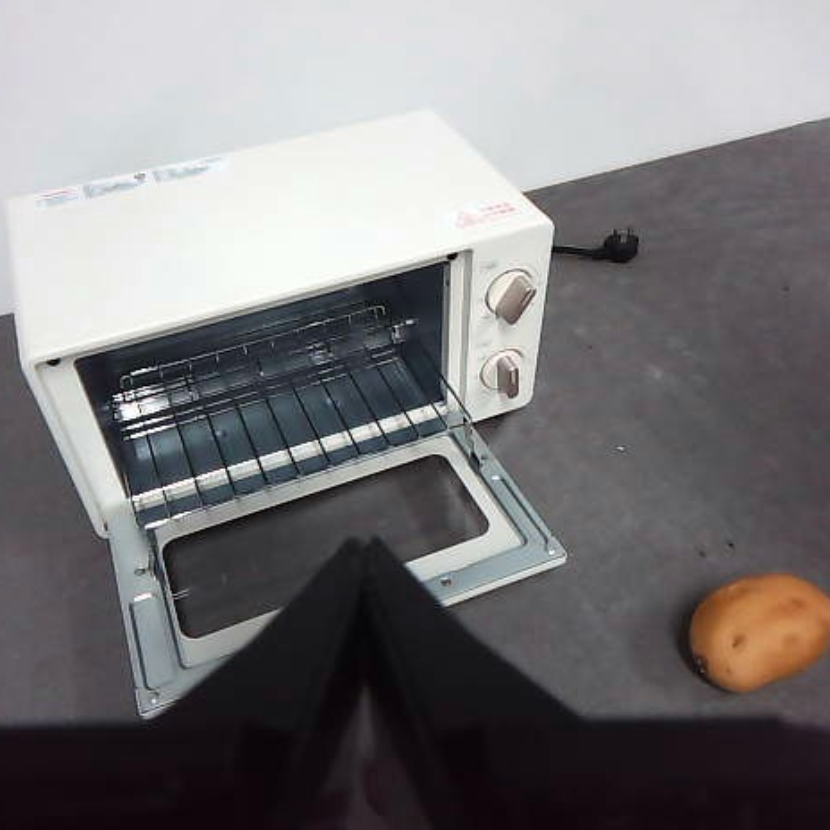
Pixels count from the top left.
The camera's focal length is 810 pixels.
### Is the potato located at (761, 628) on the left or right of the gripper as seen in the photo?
Right.

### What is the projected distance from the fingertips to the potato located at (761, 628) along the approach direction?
Approx. 29.8 cm.

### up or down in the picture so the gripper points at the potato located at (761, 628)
Down.

